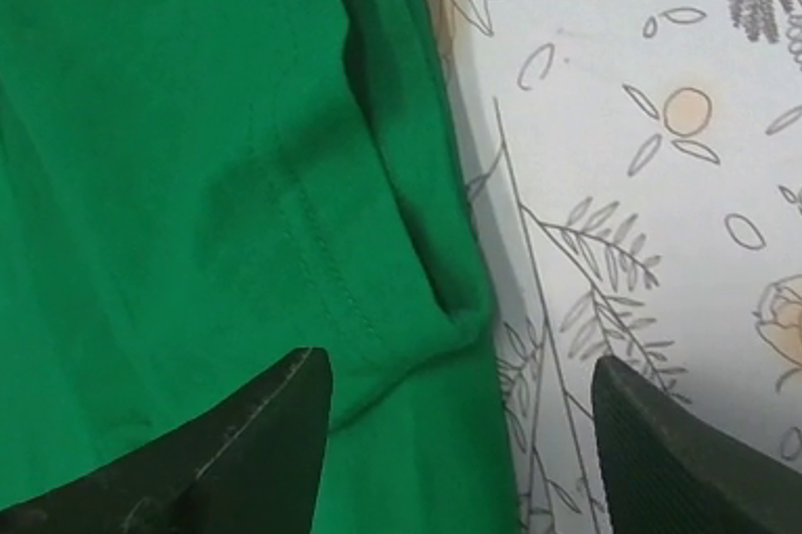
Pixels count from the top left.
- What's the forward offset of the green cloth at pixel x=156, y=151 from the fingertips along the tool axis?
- Approx. 69 mm
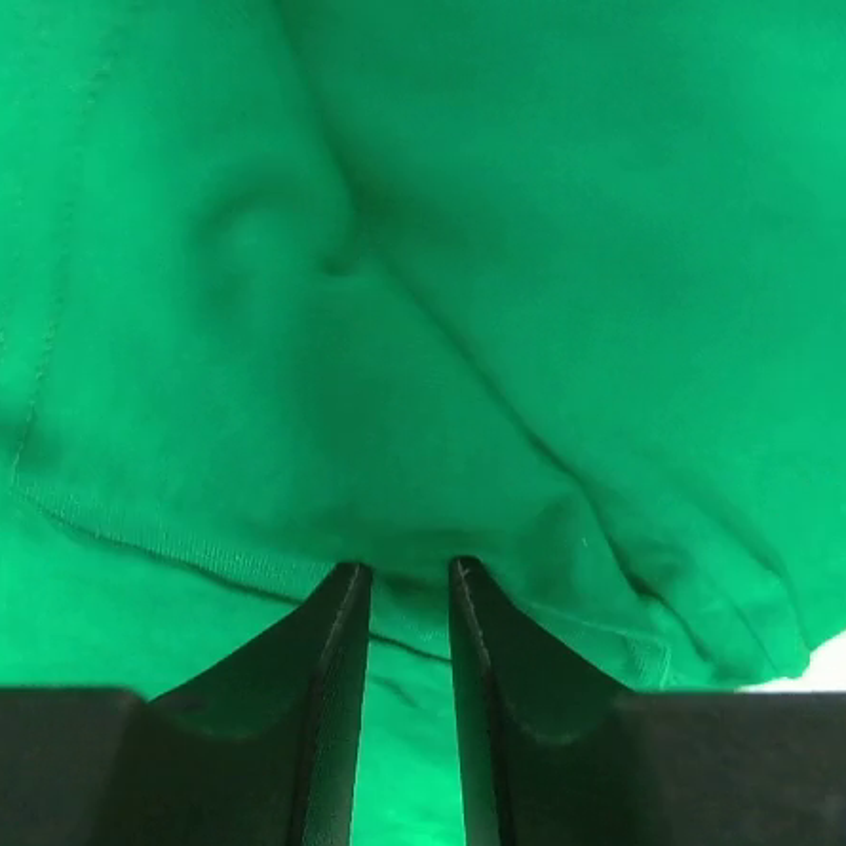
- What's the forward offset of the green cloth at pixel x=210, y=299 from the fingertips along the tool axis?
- Approx. 19 mm
